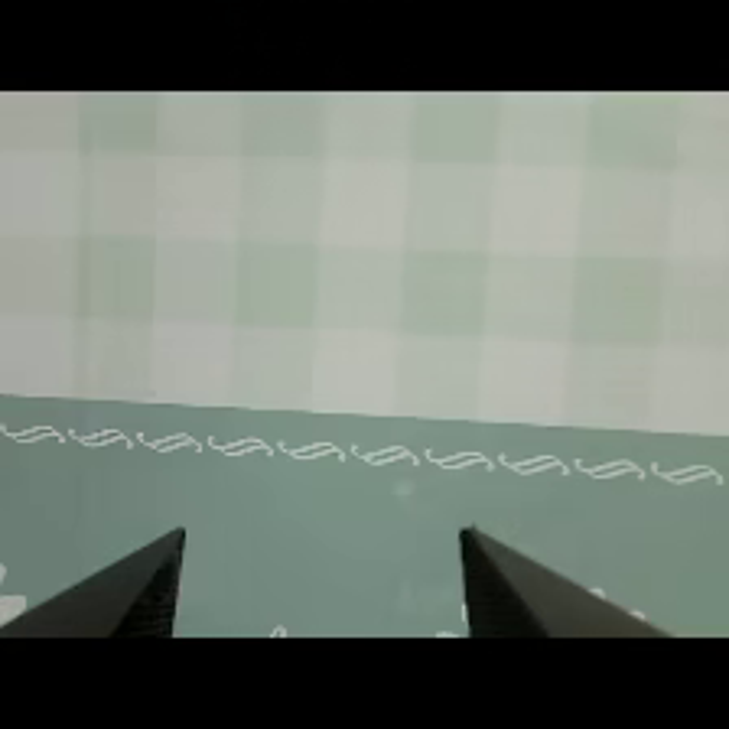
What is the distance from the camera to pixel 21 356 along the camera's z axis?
1.226ft

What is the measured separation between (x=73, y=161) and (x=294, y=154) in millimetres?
107

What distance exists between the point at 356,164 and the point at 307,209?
3.1 cm

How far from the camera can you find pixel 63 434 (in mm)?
378

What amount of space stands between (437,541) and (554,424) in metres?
0.080

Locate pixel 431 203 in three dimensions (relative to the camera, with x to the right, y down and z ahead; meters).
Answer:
(0.054, -0.095, 0.352)

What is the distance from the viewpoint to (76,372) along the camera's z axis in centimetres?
37.3

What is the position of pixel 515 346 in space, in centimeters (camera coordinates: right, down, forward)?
(9.5, -2.8, 35.6)

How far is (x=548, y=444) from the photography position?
1.178ft

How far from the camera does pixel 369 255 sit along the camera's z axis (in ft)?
1.167

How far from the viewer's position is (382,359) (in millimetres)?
361

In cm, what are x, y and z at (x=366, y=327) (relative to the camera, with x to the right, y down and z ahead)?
(2.4, -3.8, 36.0)

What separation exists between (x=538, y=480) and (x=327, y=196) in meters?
0.170

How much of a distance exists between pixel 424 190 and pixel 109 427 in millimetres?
193

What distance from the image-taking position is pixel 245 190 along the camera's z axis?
356 mm

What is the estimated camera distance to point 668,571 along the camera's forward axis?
0.361m

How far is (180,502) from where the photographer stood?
376 millimetres

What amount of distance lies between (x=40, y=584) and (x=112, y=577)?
25.5 centimetres
